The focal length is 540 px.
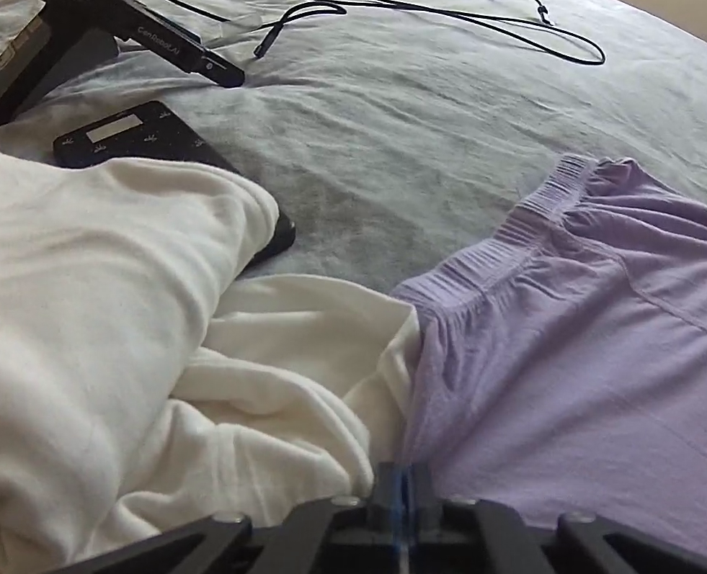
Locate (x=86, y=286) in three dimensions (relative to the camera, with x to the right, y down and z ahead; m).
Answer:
(-0.068, -0.002, 0.125)

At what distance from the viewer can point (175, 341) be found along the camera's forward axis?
5.52 inches

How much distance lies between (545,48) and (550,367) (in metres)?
0.504

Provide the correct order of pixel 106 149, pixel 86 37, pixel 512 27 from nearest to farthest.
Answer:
pixel 106 149 → pixel 86 37 → pixel 512 27

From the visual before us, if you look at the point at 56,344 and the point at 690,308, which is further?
the point at 690,308

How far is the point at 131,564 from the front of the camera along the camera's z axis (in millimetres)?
72

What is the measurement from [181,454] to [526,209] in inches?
8.10

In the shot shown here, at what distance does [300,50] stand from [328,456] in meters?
0.384

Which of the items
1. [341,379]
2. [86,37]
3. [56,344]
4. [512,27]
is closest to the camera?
[56,344]

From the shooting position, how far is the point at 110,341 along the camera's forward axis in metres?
0.119

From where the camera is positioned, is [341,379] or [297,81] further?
[297,81]

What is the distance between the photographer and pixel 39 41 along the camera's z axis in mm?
315

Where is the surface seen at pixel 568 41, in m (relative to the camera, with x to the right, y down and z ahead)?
(0.281, -0.342, 0.637)

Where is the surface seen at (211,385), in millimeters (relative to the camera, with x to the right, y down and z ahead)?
(-43, 29, 157)

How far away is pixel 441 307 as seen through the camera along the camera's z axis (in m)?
0.196

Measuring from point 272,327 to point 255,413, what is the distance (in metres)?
0.041

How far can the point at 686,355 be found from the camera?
0.216 metres

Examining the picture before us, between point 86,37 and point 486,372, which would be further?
point 86,37

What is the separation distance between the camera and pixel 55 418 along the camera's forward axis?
0.308ft

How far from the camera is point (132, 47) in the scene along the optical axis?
1.369 ft

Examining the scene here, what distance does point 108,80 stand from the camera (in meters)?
0.368

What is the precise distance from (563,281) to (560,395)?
0.062 metres

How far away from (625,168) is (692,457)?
0.207 m
